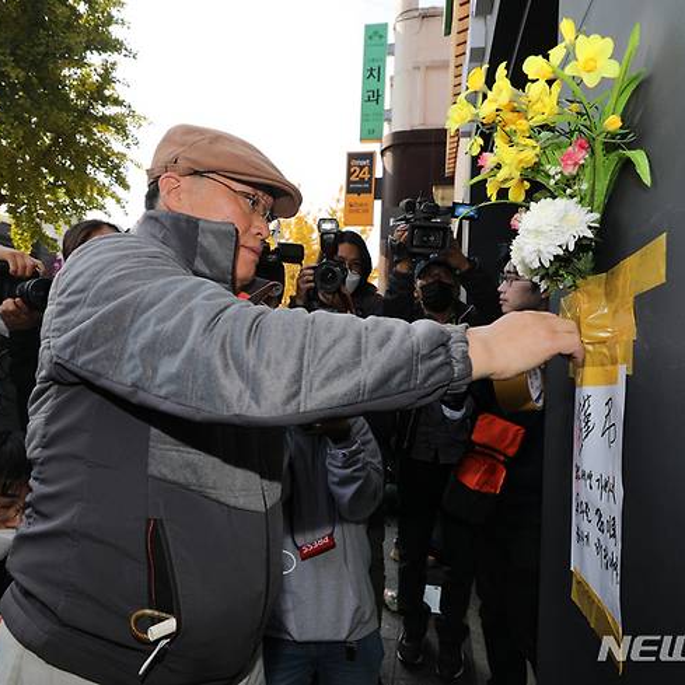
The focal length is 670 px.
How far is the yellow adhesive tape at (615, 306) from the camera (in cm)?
150.6
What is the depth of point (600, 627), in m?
1.562
